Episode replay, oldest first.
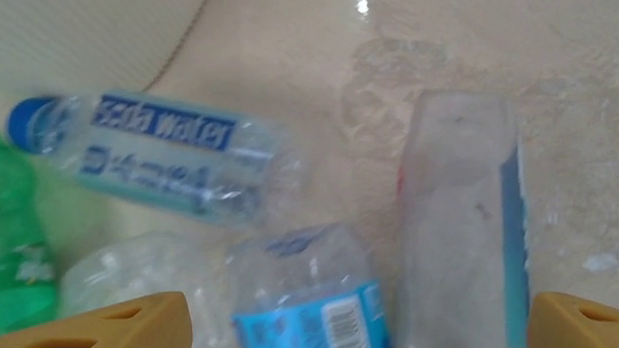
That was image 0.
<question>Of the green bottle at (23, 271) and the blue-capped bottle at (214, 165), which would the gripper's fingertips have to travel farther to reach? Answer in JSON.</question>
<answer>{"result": "green bottle"}</answer>
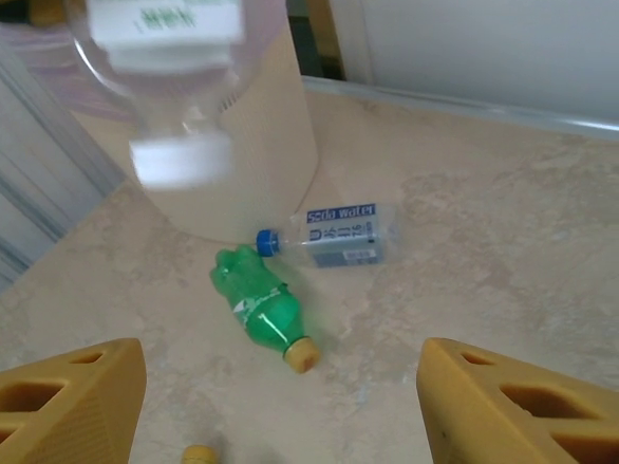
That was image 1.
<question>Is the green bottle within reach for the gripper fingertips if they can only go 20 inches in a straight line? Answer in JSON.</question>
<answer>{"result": true}</answer>
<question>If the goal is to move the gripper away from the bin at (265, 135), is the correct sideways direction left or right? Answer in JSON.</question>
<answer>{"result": "right"}</answer>
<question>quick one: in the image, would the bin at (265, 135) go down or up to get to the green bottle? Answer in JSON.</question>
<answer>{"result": "down"}</answer>
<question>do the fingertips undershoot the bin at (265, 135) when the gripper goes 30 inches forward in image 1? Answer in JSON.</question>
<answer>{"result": false}</answer>
